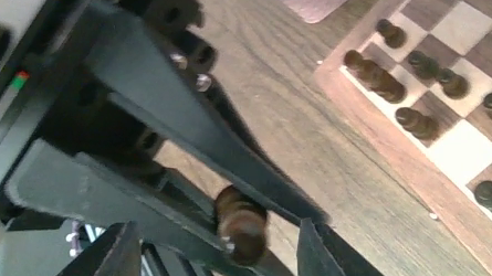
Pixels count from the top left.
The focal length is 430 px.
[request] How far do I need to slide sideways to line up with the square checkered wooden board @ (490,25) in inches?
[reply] My estimate is 7.0 inches to the right.
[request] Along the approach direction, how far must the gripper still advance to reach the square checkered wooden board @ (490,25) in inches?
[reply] That'd be 8.0 inches.
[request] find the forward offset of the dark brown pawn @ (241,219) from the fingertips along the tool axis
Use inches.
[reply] About 0.4 inches.
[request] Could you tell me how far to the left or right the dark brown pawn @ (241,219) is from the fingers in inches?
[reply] I'd say 0.2 inches to the right.
